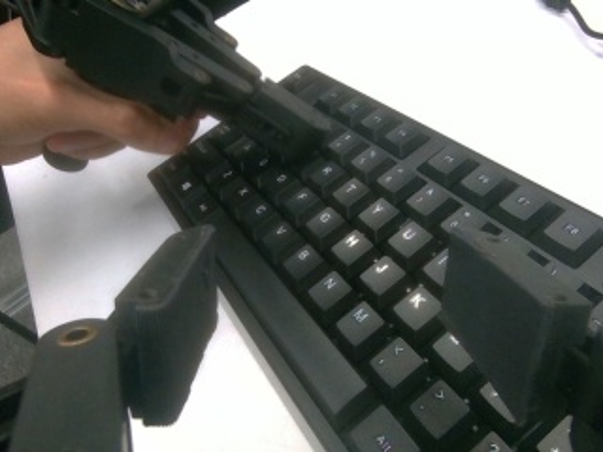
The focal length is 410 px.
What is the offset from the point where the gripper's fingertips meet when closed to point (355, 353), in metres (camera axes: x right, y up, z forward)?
(0.012, -0.038, 0.032)

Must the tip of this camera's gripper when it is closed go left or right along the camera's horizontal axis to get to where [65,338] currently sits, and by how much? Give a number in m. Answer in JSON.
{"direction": "left", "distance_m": 0.044}

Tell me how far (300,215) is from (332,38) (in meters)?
0.200

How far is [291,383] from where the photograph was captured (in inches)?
5.85

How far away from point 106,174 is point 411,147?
21.4cm

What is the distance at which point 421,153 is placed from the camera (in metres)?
0.195

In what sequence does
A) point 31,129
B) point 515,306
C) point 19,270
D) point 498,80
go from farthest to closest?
point 19,270 > point 498,80 > point 31,129 > point 515,306

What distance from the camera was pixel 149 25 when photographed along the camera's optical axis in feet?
0.555

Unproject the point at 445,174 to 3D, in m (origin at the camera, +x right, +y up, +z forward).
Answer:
(0.062, 0.022, 0.179)

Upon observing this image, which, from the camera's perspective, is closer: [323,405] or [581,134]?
[323,405]

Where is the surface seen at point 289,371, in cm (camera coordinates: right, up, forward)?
(-0.5, -5.4, 15.1)

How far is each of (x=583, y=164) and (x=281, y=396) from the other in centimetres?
17.1

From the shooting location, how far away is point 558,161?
0.643ft

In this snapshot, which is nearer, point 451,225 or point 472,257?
point 472,257

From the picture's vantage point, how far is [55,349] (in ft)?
0.202

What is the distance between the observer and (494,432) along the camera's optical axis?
11.8cm

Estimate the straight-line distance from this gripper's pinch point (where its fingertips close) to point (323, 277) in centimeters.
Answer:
5.9

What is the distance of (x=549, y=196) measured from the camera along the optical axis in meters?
0.160

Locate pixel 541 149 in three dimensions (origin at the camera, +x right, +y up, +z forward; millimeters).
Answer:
(118, 38, 203)

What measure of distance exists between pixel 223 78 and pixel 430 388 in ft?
0.493

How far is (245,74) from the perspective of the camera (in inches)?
7.82

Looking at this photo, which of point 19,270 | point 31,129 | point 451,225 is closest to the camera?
point 451,225

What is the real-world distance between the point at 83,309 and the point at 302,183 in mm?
136

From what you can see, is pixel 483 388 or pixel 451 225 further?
pixel 451 225

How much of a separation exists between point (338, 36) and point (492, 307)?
0.295 meters

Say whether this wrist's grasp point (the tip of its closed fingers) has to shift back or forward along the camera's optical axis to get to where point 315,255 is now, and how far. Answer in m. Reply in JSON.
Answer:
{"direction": "forward", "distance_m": 0.061}

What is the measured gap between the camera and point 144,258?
0.229 m
